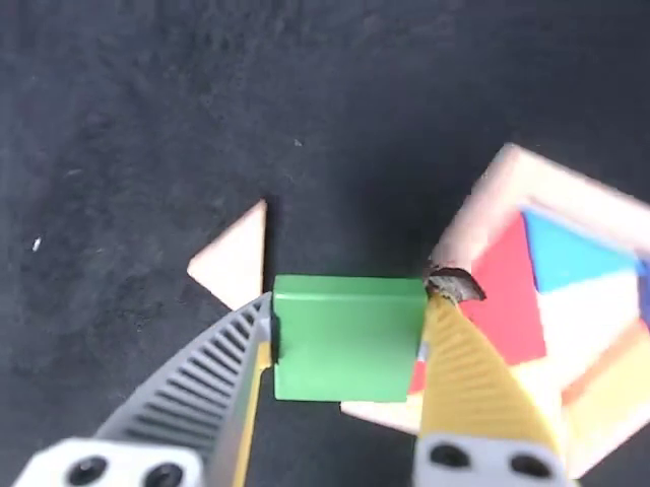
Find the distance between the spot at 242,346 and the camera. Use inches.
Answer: 4.0 inches.
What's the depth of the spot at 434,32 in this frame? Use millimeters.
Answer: 122 millimeters.
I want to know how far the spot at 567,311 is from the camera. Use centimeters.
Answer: 16.3 centimeters.
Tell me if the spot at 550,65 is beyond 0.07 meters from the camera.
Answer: Yes.
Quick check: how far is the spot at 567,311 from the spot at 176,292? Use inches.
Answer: 5.4 inches.
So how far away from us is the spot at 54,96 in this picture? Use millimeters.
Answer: 124 millimeters.
